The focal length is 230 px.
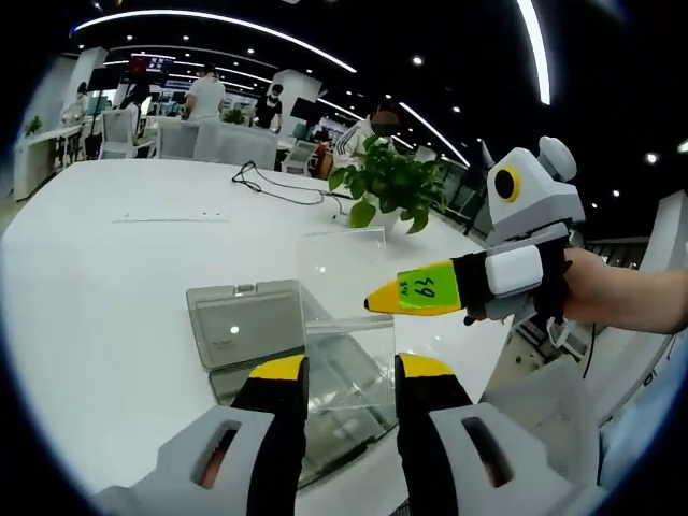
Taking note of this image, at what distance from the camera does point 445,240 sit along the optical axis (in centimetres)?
114.1

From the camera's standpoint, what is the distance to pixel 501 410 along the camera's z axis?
213mm

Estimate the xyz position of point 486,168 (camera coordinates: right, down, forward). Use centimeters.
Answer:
(125.4, -80.9, 169.4)

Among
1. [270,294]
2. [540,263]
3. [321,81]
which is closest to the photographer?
[540,263]

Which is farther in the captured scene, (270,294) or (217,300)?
(270,294)

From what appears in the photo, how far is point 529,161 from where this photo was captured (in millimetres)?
109

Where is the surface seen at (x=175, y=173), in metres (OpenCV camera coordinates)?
(-0.605, -0.288, 0.577)

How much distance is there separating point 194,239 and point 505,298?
449mm

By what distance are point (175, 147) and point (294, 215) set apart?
1426 mm

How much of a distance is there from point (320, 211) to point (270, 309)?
52.7 cm

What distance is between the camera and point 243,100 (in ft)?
13.793

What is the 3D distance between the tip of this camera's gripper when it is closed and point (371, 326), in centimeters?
2.2

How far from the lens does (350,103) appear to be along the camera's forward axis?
4.650 meters

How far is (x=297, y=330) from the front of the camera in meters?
0.250

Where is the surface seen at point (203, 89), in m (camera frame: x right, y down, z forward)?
(-1.336, -1.524, 1.316)

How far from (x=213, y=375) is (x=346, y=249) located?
0.149 m

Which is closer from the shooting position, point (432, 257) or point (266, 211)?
point (266, 211)

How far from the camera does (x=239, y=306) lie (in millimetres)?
242

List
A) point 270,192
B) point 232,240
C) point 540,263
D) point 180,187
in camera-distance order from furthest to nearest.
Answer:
point 270,192, point 180,187, point 232,240, point 540,263

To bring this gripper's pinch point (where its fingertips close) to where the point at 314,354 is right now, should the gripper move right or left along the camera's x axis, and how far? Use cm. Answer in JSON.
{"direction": "left", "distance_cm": 2.3}

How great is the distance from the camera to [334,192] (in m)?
1.022

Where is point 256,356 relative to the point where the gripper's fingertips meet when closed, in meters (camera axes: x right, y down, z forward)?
(-0.095, 0.039, 0.077)

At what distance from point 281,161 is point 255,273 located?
2.645 meters

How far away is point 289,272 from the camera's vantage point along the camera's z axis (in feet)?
1.265

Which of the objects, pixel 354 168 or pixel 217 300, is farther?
pixel 354 168

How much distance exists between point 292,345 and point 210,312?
10.1 cm

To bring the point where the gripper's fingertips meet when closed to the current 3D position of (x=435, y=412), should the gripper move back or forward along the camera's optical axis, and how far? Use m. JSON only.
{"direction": "back", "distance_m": 0.060}
